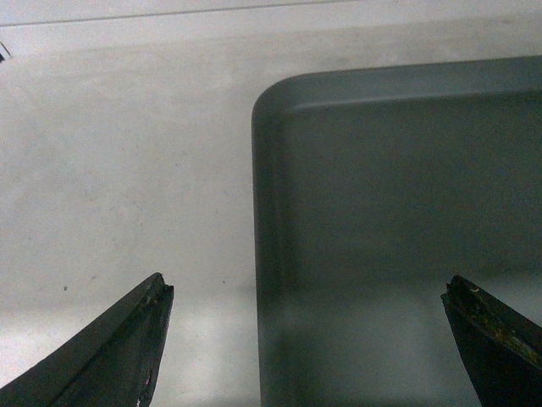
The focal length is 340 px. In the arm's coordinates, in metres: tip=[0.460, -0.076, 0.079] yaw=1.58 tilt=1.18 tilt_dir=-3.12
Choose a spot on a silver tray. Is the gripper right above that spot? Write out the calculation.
Silver tray: at (398, 212)
Spot straight below the gripper: (305, 316)
Offset right in the picture ~ 0.044 m
Offset up in the picture ~ 0.046 m
Picture right, in the arm's axes = (cos(yaw), sin(yaw)) = (cos(1.58), sin(1.58)) = (-0.009, 1.000)
Picture up, in the arm's axes = (-sin(yaw), cos(yaw)) = (-1.000, -0.009)
Move = offset right * picture right + offset up * picture up = 0.044 * (-0.009, 1.000) + 0.046 * (-1.000, -0.009) = (-0.046, 0.044) m
Goal = tip + move = (0.460, -0.076) + (-0.046, 0.044) = (0.414, -0.032) m
Length of the move = sqrt((-0.046)**2 + 0.044**2) = 0.064 m
Lined up (within 0.02 m)? 0.064 >= 0.02, so no
